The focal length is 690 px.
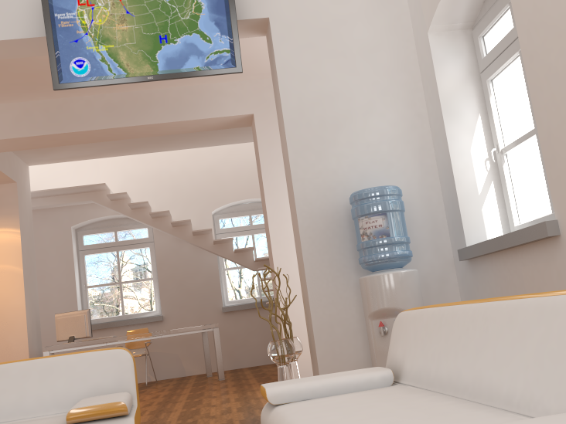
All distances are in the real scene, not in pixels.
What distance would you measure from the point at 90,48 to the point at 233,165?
667cm

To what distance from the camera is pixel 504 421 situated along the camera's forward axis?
171cm

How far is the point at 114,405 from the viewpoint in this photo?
3.08 m

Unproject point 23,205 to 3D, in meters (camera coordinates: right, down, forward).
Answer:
(-3.61, -0.09, 9.56)

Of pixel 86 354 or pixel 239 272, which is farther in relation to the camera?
pixel 239 272

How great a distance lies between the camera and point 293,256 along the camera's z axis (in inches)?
294

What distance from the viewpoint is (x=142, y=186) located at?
11.4 meters

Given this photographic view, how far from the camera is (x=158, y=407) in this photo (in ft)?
22.3

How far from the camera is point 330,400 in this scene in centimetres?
261

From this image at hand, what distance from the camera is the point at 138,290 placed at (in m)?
13.2

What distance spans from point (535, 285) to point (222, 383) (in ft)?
18.2

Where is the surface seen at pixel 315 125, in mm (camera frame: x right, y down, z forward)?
(249, -656, 5183)

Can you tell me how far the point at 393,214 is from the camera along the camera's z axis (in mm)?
4693

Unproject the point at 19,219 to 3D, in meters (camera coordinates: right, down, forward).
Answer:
(-3.56, 0.10, 9.28)

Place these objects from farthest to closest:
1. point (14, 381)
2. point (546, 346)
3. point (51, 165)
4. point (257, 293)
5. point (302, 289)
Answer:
point (257, 293)
point (51, 165)
point (302, 289)
point (14, 381)
point (546, 346)

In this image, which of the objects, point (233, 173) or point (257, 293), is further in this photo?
point (257, 293)

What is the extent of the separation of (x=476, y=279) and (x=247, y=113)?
12.5 ft

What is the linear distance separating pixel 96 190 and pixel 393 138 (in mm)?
6527

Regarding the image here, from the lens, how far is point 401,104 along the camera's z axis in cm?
528

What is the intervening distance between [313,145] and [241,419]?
211cm

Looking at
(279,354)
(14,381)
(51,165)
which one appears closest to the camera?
(14,381)

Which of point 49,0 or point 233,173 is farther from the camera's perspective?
point 233,173

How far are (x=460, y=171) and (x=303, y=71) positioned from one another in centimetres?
141
